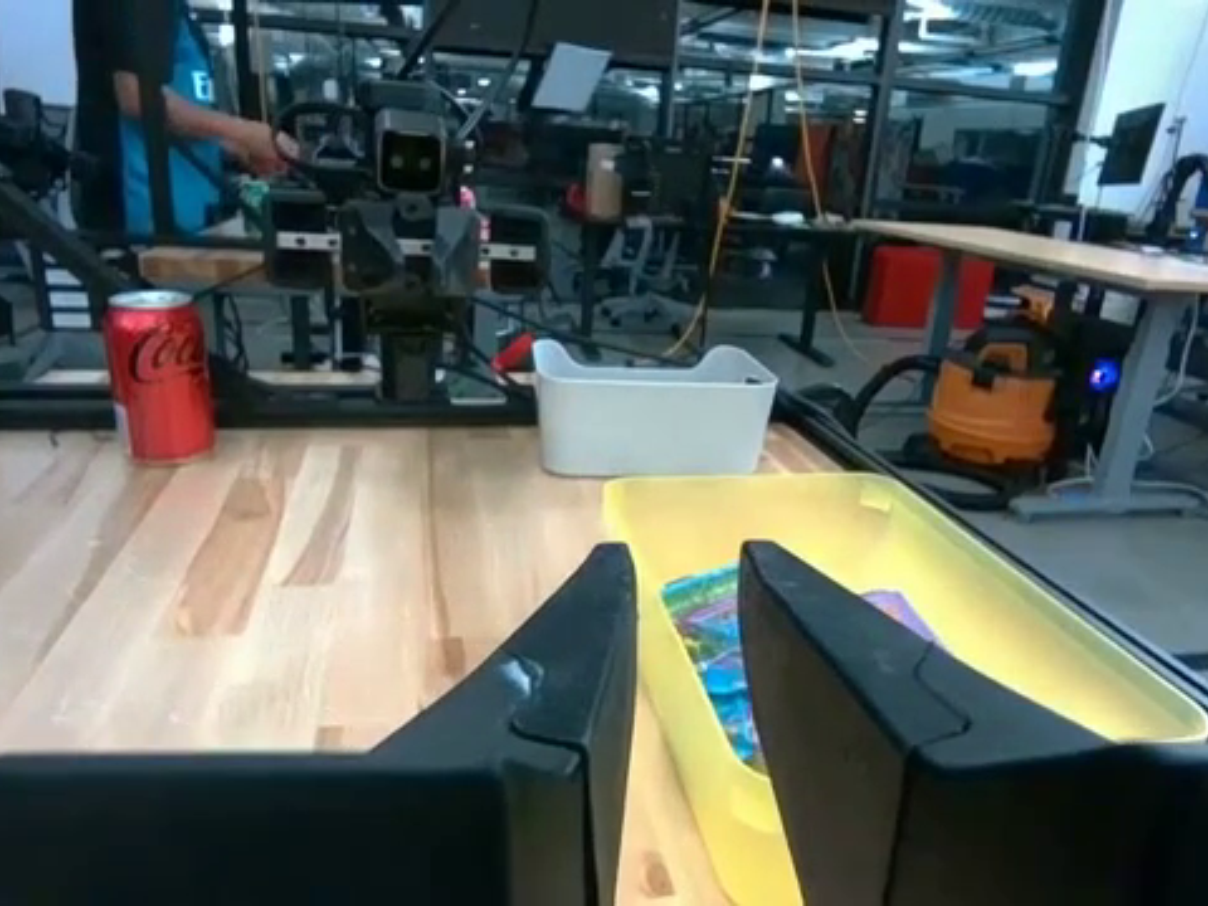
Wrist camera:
Query: How far does the red soda can near <154, 318> extend at its longest?
Result: ~0.126 metres.
